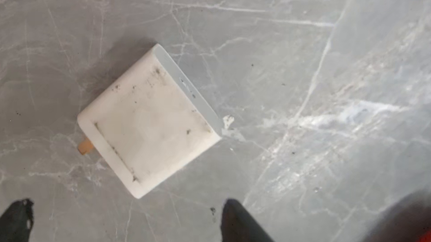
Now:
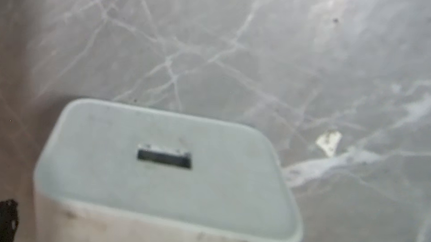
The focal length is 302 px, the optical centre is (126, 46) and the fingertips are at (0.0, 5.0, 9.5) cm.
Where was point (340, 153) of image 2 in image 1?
[230, 129]
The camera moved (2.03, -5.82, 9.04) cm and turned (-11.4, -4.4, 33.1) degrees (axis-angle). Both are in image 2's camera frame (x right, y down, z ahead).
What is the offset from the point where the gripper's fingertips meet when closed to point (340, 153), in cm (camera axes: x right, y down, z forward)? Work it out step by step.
Match in image 1: (230, 129)
Lens distortion: small
Corrected for the turn = (230, 129) rotated by (11.4, 4.4, -33.1) degrees = (266, -6)
Shift in y = -6 - 153 = -159 px
Pixels from centre = -6 - 46 = -52 px
Depth = (focal length * move down - pixels from centre * move ahead) / shift = (302 * (-5.82) - (-52) * 9.04) / (-159) = (-1757.64 - (-470.08)) / (-159) = -1287.56 / (-159) = 8.1 cm
Right of the camera: about 5.8 cm
Down from the camera: about 2.7 cm
Offset = (right, down, depth) - fingertips = (5.8, 2.7, 8.1) - (0.0, 5.0, 9.5) = (5.8, -2.3, -1.4) cm
Is that point where the fingertips would close? no
